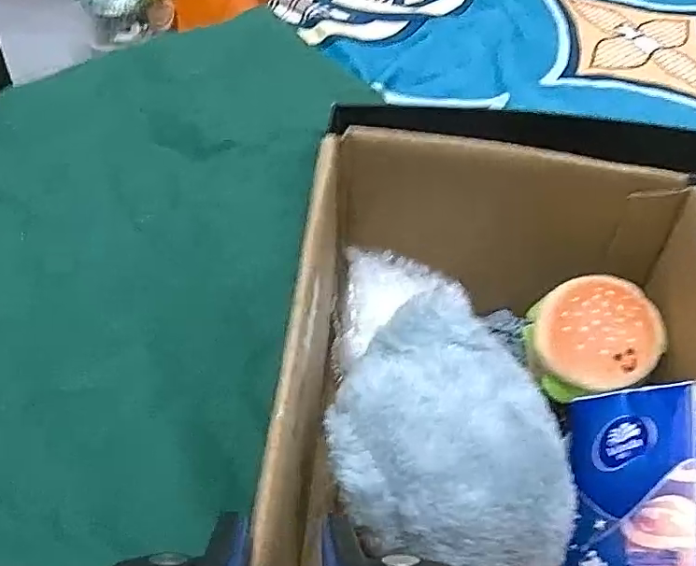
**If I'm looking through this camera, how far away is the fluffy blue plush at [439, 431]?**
The camera sees the fluffy blue plush at [439, 431] at a depth of 19.3 centimeters.

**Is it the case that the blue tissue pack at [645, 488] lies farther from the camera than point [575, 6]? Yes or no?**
no

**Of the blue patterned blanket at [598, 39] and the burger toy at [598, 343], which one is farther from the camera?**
Of the burger toy at [598, 343] and the blue patterned blanket at [598, 39], the one farther from the camera is the blue patterned blanket.

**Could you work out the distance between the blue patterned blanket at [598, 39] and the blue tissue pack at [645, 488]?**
Between the blue patterned blanket at [598, 39] and the blue tissue pack at [645, 488], the distance is 42.7 centimeters.

